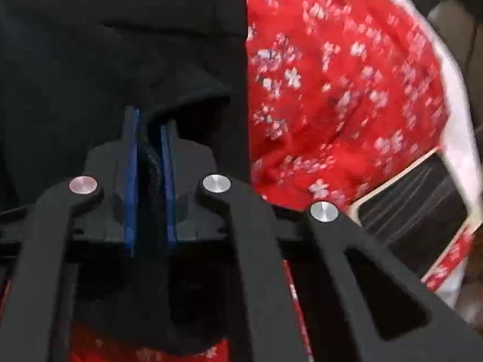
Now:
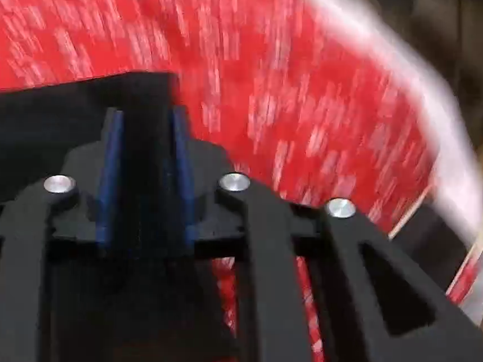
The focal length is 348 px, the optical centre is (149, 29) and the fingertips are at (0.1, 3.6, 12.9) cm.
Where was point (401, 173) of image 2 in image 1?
[420, 115]
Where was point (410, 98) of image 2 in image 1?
[435, 52]
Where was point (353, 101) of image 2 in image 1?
[386, 35]
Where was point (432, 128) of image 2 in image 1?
[448, 93]
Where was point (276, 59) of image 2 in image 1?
out of view
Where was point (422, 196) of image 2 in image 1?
[433, 150]
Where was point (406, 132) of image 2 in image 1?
[429, 78]
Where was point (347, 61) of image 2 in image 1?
[384, 1]
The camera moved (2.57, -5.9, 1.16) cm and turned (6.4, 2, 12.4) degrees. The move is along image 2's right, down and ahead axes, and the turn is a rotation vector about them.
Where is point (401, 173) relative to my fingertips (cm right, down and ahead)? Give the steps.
In image 1: (420, 115)
Lens distortion: too large to triangulate
Estimated depth ≈ 17.0 cm
Right of the camera ≈ 16.7 cm
Down from the camera ≈ 9.6 cm
Offset = (right, down, depth) − fingertips = (16.7, 9.6, 17.0) − (0.1, 3.6, 12.9) = (16.6, 6.0, 4.1) cm
Between the fingers? no
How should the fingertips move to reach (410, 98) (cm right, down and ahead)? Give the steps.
In image 1: (435, 52)
Lens distortion: too large to triangulate
Estimated depth ≈ 20.7 cm
Right of the camera ≈ 20.0 cm
Down from the camera ≈ 5.3 cm
Offset = (right, down, depth) − fingertips = (20.0, 5.3, 20.7) − (0.1, 3.6, 12.9) = (19.9, 1.7, 7.8) cm
Between the fingers? no
